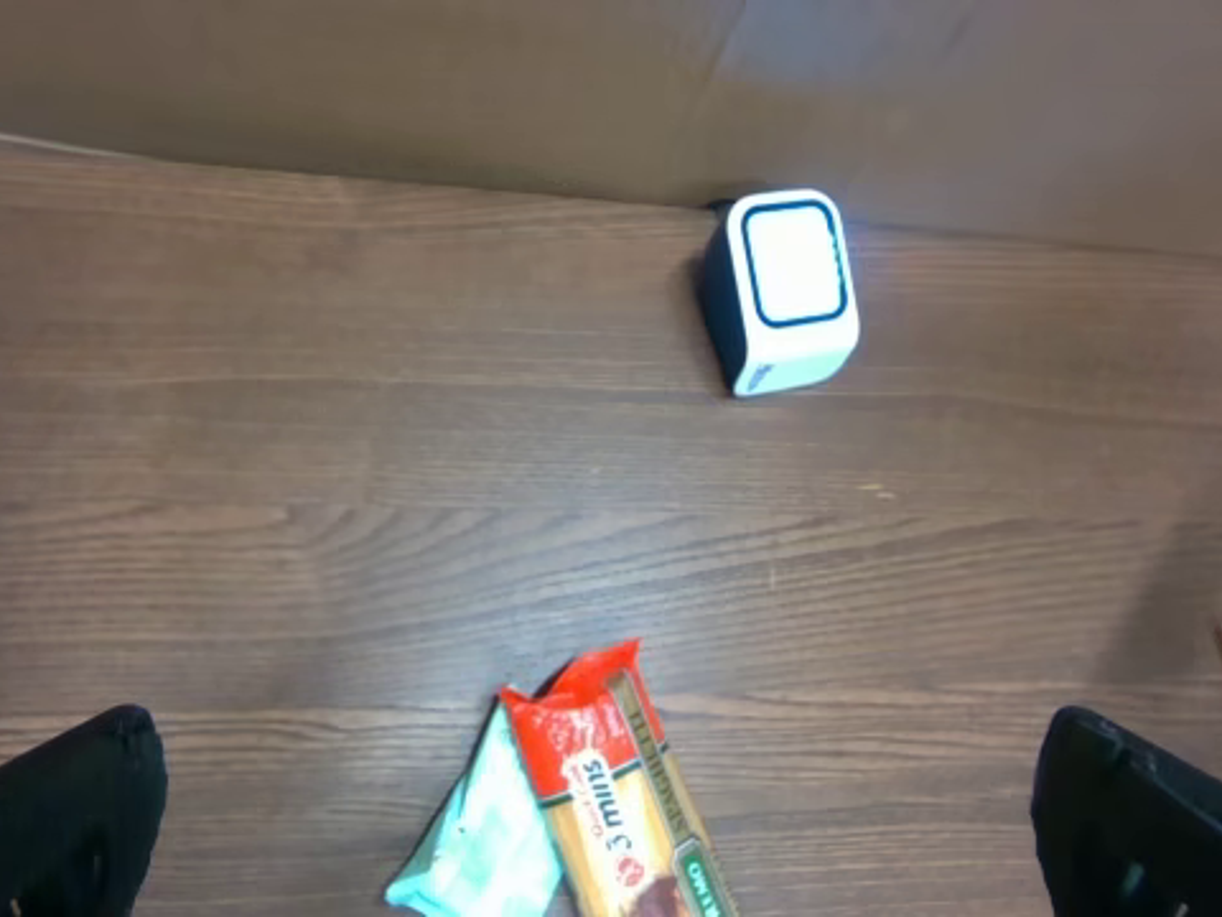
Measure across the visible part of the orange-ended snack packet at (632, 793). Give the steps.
Actual size ≈ 7.9 cm
Endpoints: (551, 824), (678, 777)
Size in pixels = √((678 - 551)² + (824 - 777)²) = 135 px
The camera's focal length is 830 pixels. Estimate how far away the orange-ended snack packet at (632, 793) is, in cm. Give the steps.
Depth = focal length × actual size / size in pixels = 830 × 7.9 / 135 = 48.6 cm
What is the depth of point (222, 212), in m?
0.58
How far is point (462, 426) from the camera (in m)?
0.56
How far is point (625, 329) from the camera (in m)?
0.61
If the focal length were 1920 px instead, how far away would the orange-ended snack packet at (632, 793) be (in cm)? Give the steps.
Depth = focal length × actual size / size in pixels = 1920 × 7.9 / 135 = 112.4 cm
